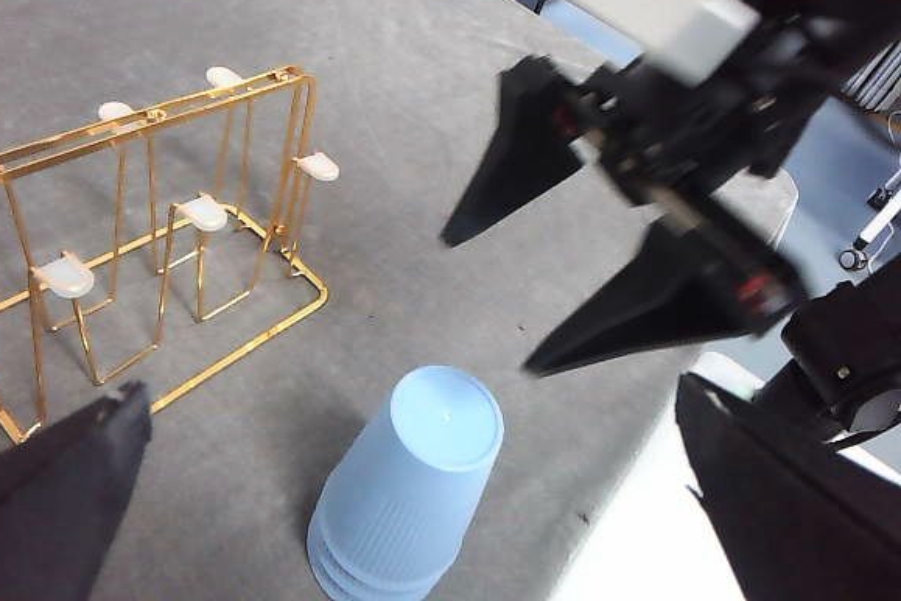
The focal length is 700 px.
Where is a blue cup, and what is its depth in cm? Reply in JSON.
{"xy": [400, 495], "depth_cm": 33.6}
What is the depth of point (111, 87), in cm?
67.4
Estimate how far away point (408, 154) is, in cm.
72.5
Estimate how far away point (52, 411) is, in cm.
43.8
